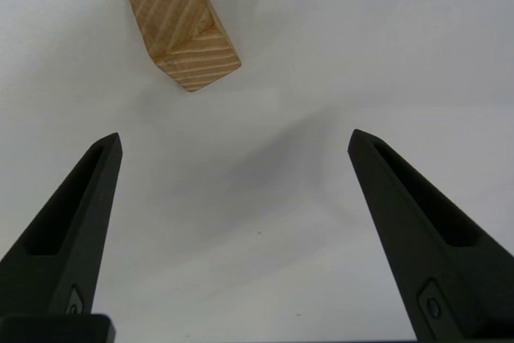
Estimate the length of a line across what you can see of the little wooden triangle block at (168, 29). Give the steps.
Actual size: about 2.6 cm
Opposite edges: (143, 42), (213, 7)
Size in the image = sqrt((213 - 143)^2 + (42 - 7)^2) = 78 px
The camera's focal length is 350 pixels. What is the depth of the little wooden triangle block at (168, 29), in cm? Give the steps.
Depth = focal length * actual size / size in the image = 350 * 2.6 / 78 = 11.7 cm
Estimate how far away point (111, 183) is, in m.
0.110
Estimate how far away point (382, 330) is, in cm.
24.8
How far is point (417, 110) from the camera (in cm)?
15.5
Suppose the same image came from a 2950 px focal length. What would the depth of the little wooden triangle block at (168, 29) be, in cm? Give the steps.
Depth = focal length * actual size / size in the image = 2950 * 2.6 / 78 = 98.3 cm
